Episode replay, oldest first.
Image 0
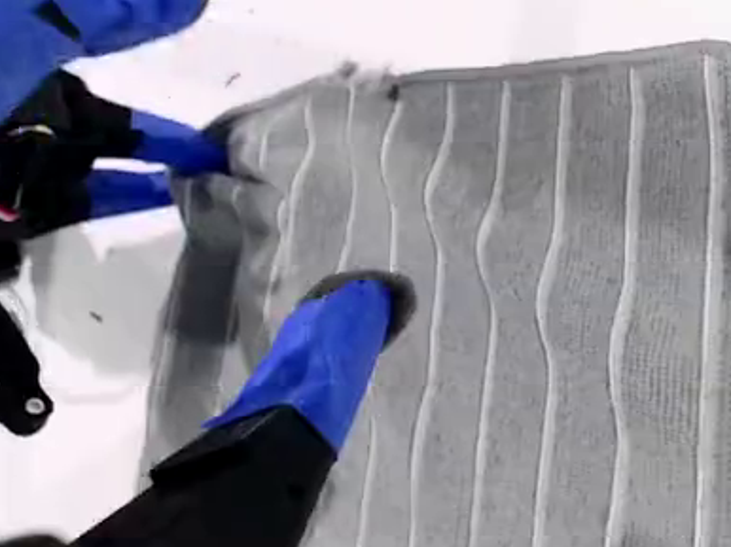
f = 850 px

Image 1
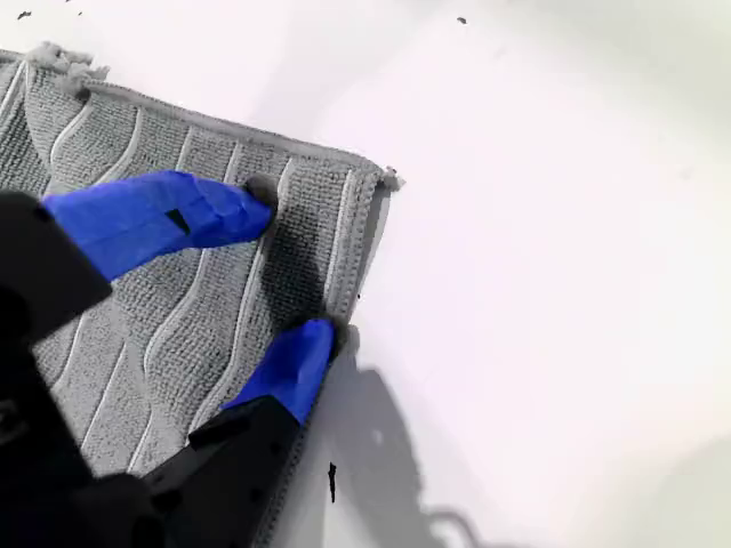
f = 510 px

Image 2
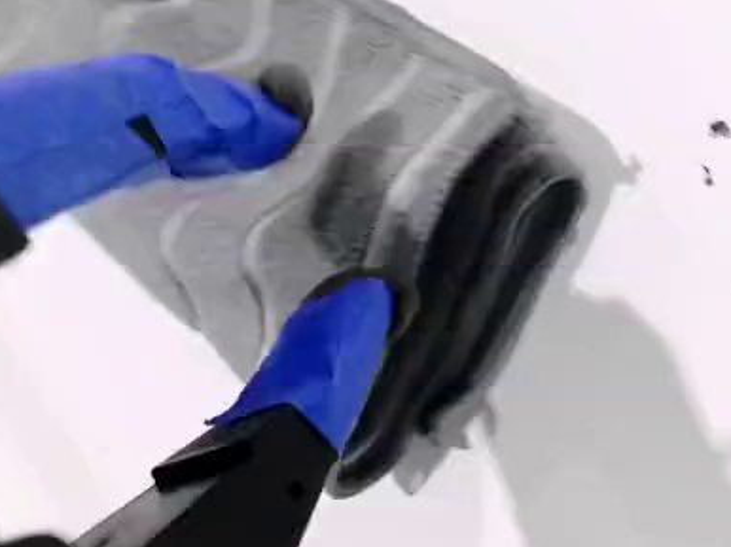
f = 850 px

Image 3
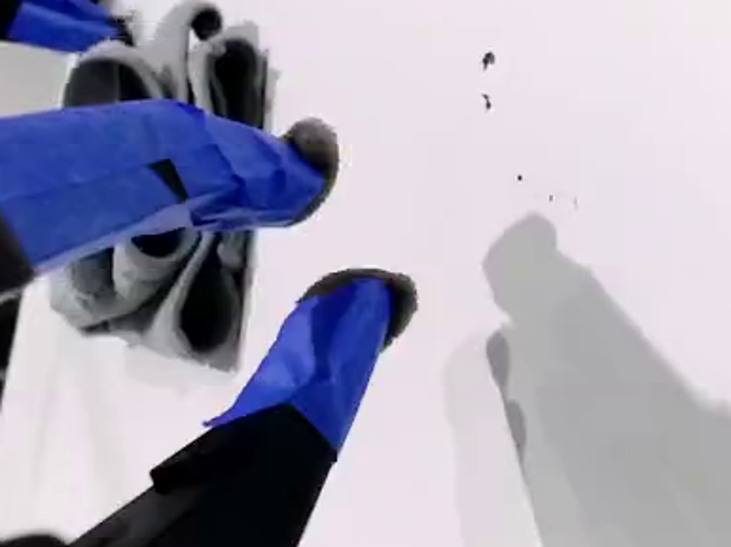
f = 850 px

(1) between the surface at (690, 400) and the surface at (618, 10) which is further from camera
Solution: surface at (618, 10)
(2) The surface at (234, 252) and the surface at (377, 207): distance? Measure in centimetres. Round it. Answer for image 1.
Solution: 4
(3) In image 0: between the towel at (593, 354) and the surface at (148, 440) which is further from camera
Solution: surface at (148, 440)
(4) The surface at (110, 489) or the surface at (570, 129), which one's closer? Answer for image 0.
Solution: surface at (570, 129)
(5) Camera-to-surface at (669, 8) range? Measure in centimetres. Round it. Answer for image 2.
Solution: 16
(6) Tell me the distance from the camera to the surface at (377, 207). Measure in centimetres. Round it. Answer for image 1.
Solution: 13
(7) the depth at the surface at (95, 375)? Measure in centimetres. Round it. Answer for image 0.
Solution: 48
